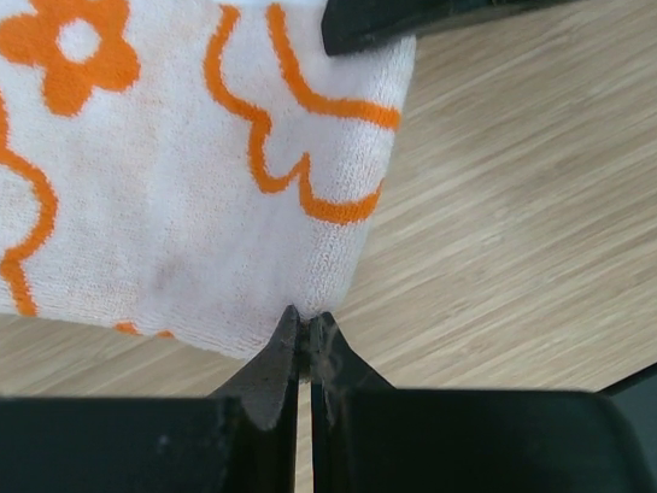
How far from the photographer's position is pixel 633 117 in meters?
0.216

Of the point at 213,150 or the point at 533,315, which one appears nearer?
the point at 213,150

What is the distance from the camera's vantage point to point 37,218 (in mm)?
184

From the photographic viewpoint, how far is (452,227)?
21.6 cm

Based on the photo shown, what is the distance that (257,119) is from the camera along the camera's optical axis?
18.8 centimetres

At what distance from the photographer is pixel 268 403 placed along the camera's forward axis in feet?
0.248

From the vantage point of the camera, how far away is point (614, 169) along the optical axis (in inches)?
8.63

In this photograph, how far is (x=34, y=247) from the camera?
0.607ft

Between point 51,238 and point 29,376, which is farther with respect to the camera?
point 29,376

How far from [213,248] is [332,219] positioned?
0.055m

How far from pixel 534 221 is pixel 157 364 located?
18.5 centimetres

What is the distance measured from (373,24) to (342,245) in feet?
0.231

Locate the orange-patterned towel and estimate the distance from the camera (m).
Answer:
(151, 177), 0.187 m

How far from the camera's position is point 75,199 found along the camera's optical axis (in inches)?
7.28

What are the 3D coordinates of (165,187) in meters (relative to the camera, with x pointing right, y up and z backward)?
(-0.065, 0.023, -0.188)

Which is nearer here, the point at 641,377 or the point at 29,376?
the point at 29,376

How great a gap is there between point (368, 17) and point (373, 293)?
11.5 cm

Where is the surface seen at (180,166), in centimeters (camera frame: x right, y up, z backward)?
(-5.9, 3.1, -18.8)
